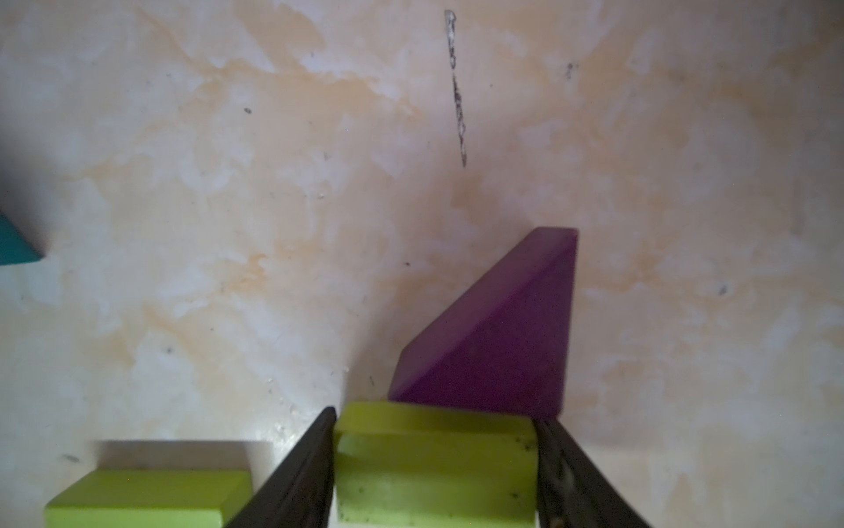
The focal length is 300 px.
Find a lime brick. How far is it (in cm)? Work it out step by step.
Position in the image: (434, 470)
Opposite edges: (334, 464), (537, 464)
Size in the image = 537 - 334 = 203 px
True size ≈ 5.9 cm
Depth = focal length × true size / size in the image = 300 × 5.9 / 203 = 8.7 cm
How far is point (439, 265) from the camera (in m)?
0.097
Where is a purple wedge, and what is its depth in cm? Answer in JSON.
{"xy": [498, 339], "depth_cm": 6.9}
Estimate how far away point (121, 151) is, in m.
0.097
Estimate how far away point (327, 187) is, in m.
0.096
